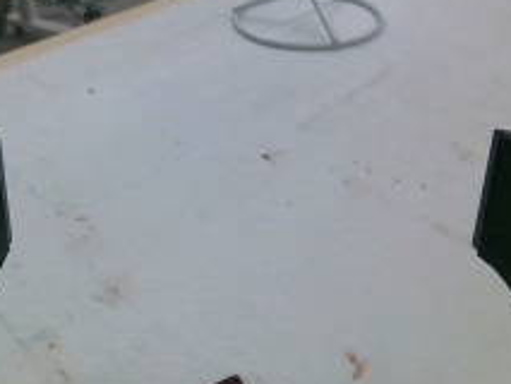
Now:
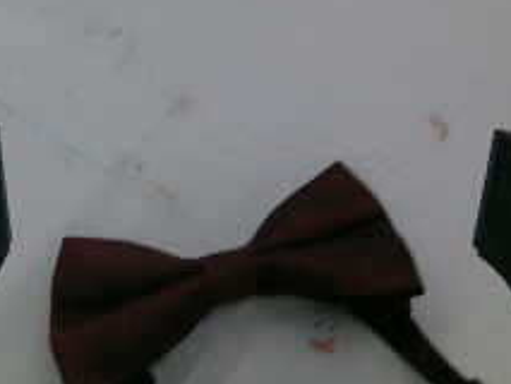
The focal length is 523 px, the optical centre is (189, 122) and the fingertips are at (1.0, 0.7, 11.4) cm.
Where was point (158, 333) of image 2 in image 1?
out of view
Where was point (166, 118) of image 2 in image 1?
[95, 303]
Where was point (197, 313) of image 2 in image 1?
out of view
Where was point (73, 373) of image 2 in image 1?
out of view
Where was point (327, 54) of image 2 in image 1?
[262, 271]
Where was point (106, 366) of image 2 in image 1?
out of view
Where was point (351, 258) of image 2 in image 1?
out of view
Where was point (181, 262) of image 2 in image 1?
out of view
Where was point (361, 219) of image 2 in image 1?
out of view
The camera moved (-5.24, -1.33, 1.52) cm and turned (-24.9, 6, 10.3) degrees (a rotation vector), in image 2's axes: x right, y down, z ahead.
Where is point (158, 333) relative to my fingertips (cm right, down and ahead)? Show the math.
Same point in image 1: out of view, so can't triangulate
Estimated depth ≈ 16.2 cm
Right of the camera = (x − centre x) × depth / focal length = (158 − 189) × 16.2 / 523 = -1.0 cm
Down from the camera = (y − centre y) × depth / focal length = (333 − 122) × 16.2 / 523 = 6.5 cm
From the fingertips = (right, down, depth) − fingertips = (-1.0, 6.5, 16.2) − (1.0, 0.7, 11.4) = (-2.0, 5.8, 4.8) cm
Between the fingers? no
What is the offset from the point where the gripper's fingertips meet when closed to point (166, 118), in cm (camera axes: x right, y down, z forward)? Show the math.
Same point in image 1: (95, 303)
Lens distortion: small
Without the rotation = (95, 303) rotated by (24.9, -6, -10.3) degrees = (57, 89)
Parallax in x = 57 − 166 = -109 px
Pixels from centre = 57 − 189 = -132 px
Depth = (focal length × move right − pixels from centre × move ahead) / parallax = (523 × (-5.24) − (-132) × 1.52) / (-109) = (-2740.52 − (-200.64)) / (-109) = -2539.88 / (-109) = 23.3 cm
Right of the camera = (x − centre x) × depth / focal length = (166 − 189) × 23.3 / 523 = -1.0 cm
Down from the camera = (y − centre y) × depth / focal length = (118 − 122) × 23.3 / 523 = -0.2 cm
From the fingertips = (right, down, depth) − fingertips = (-1.0, -0.2, 23.3) − (1.0, 0.7, 11.4) = (-2.0, -0.9, 11.9) cm
Between the fingers? no
